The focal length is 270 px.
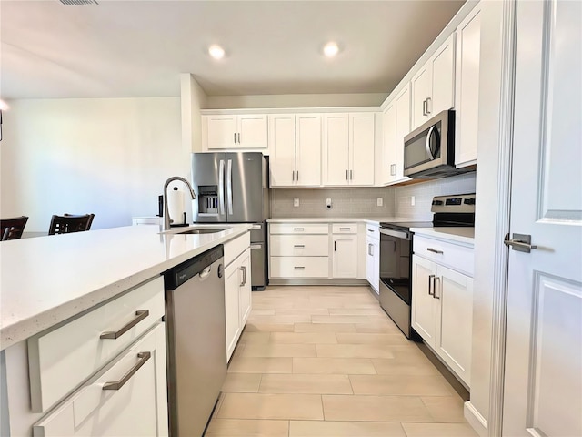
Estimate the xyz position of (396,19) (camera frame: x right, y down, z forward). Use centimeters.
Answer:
(95, -177, 244)

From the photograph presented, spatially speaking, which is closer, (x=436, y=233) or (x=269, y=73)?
(x=436, y=233)

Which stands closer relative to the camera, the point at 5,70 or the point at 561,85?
the point at 561,85

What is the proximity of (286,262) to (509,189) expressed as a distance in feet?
8.97

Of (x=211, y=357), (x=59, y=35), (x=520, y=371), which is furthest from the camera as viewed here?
(x=59, y=35)

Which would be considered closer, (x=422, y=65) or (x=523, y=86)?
(x=523, y=86)

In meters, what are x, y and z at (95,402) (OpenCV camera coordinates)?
(-0.41, 0.38, 0.57)

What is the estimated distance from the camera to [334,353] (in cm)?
194

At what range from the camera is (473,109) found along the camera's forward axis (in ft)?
5.18

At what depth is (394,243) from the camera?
240 centimetres

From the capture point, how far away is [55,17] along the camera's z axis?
244cm

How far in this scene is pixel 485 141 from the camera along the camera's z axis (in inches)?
47.5

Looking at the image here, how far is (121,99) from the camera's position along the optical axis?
4.18 m

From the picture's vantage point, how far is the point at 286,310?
9.03 ft

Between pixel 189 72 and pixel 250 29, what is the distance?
1176 millimetres

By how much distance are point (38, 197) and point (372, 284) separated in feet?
16.8

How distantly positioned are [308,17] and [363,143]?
1.69 m

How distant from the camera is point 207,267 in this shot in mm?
1207

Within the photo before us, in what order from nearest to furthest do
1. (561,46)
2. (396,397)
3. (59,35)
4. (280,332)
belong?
1. (561,46)
2. (396,397)
3. (280,332)
4. (59,35)

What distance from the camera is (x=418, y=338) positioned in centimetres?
210

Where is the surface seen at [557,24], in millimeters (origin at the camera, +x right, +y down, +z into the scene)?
(839, -610, 857)

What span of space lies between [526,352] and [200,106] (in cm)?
399

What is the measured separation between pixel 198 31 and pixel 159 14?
0.35 metres
